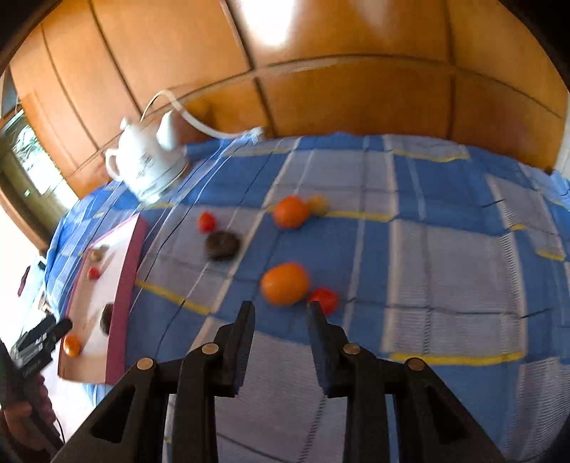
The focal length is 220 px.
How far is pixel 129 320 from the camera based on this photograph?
0.231 meters

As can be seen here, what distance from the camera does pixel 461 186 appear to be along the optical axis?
0.750ft

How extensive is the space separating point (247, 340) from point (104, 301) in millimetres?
333

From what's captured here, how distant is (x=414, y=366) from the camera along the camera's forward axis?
6.3 centimetres

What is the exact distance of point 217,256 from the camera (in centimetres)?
24.1

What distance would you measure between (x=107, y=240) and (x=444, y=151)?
68.0 cm

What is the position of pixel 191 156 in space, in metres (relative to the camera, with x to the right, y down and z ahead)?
(-0.234, -0.241, 0.504)

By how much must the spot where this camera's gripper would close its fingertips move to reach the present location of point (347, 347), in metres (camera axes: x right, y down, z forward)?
(0.026, 0.003, -0.051)

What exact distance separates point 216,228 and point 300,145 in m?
0.226

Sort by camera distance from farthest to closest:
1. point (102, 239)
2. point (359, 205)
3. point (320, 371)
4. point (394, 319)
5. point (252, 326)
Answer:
point (102, 239), point (359, 205), point (394, 319), point (252, 326), point (320, 371)

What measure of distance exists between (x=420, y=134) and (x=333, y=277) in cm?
37.1

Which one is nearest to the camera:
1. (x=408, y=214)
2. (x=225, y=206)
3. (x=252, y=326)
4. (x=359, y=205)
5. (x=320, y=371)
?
(x=320, y=371)

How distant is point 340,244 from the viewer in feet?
0.761

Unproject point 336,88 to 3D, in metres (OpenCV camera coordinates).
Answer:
(0.106, -0.303, 0.325)

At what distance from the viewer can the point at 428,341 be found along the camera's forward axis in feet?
0.472

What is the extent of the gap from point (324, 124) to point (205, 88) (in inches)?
11.14

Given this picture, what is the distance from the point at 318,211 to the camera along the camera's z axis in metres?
0.257

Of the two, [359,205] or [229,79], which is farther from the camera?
[229,79]

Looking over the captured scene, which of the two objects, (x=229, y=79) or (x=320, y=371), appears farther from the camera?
(x=229, y=79)

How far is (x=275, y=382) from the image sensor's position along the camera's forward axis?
159 mm

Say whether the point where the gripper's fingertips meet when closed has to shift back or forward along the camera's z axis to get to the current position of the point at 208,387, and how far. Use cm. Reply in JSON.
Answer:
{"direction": "back", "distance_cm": 7.1}

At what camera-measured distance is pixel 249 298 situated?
0.717 feet

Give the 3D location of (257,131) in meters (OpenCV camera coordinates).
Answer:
(-0.050, -0.252, 0.424)

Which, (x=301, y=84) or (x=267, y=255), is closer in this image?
(x=267, y=255)

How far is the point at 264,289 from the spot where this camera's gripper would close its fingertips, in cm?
6.5

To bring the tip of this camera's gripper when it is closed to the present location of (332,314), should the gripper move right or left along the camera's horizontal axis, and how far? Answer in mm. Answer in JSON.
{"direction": "right", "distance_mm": 46}

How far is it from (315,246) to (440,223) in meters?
0.157
